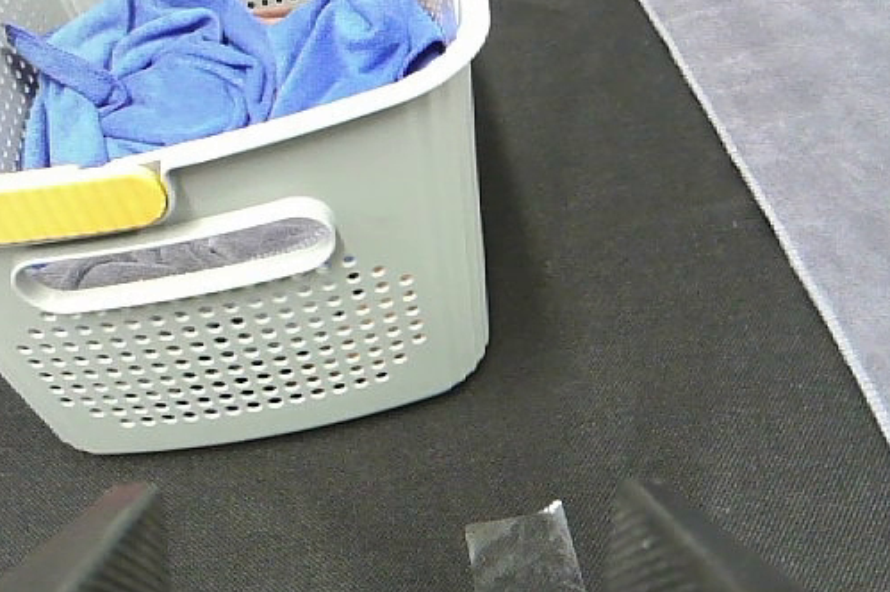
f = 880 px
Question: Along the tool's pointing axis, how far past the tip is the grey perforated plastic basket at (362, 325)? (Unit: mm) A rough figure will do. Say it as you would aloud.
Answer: two hundred fifty-two millimetres

